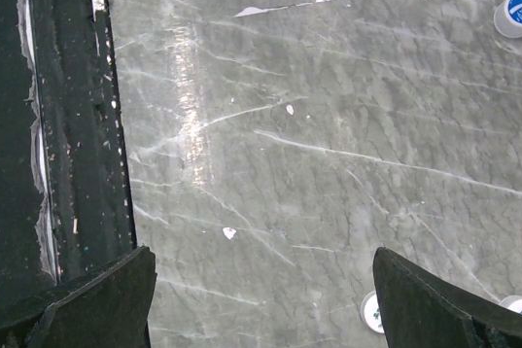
After a 0.08 m push forward along its pointing axis, is the end effector still shy of the white cap at pixel x=369, y=308?
No.
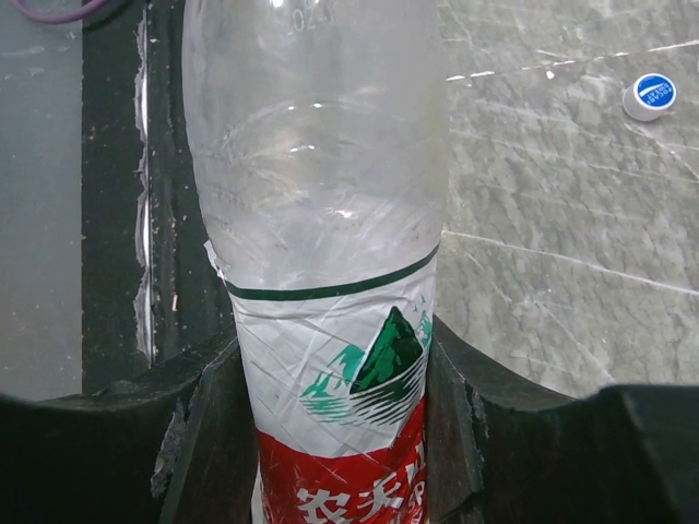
After a 0.08 m push forward along its pointing axis, is the end effector still shy of the white cap at pixel x=651, y=95?
Yes.
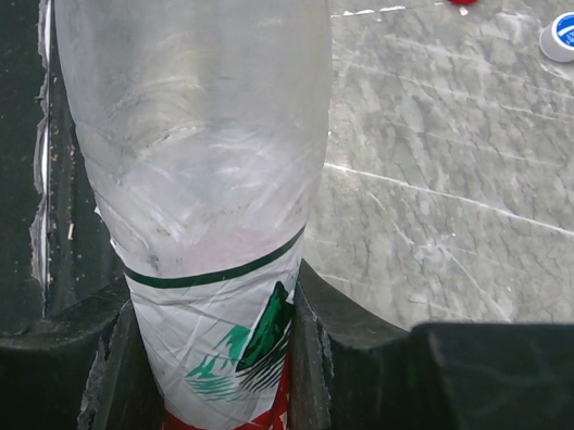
After a 0.36 m push forward along its pointing axis, is the end effector still shy of the white cap at pixel x=562, y=38?
No.
